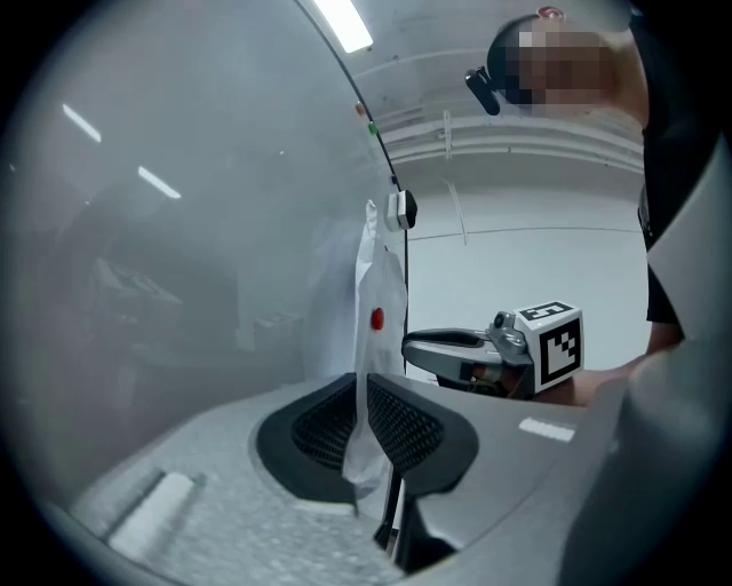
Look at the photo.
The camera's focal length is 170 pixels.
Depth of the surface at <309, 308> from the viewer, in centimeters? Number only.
12.1

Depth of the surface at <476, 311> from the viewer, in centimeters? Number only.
95.4

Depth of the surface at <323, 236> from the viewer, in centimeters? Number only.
14.3

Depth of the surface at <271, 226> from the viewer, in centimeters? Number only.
9.5

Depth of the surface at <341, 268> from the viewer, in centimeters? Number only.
16.4

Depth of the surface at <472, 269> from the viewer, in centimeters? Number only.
106.2

